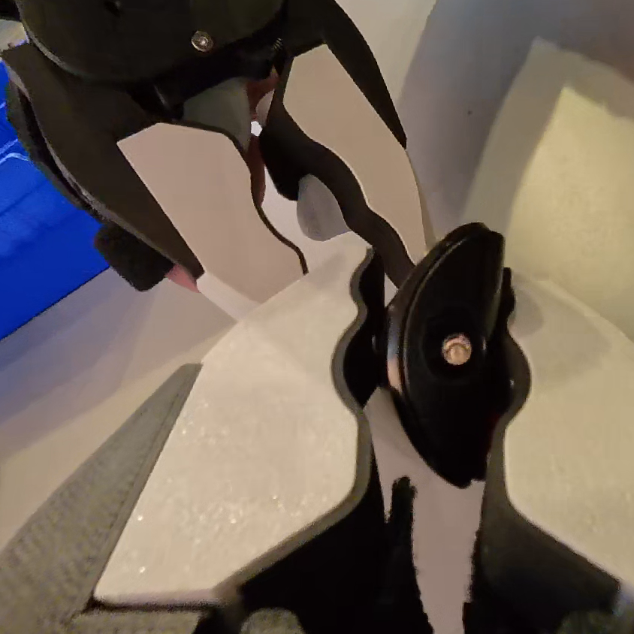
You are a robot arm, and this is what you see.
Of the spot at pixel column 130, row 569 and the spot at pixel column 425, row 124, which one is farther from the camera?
the spot at pixel column 425, row 124
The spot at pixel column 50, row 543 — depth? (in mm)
74 millimetres
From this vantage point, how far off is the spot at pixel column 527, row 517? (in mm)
67 millimetres
